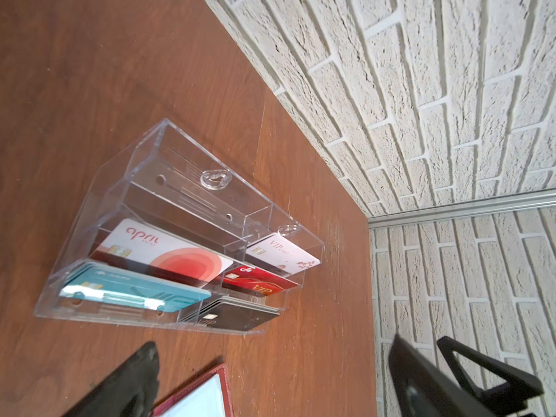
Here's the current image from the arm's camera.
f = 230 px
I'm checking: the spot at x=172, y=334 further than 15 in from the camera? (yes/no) No
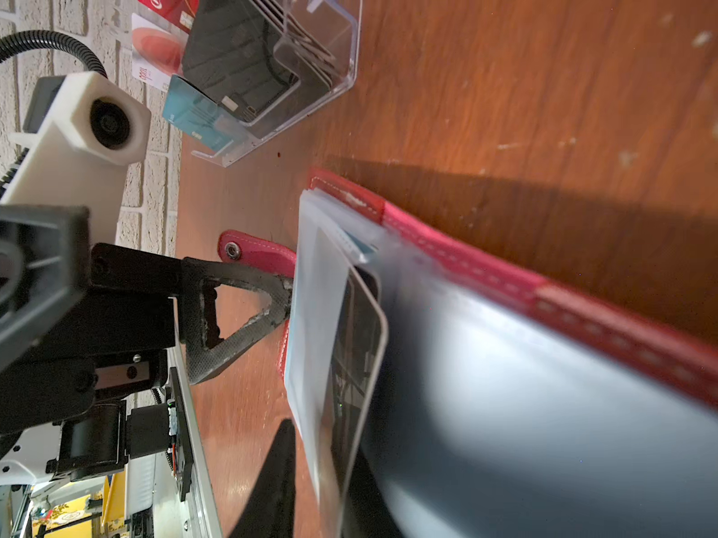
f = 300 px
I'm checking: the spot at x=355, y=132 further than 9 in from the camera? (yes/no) No
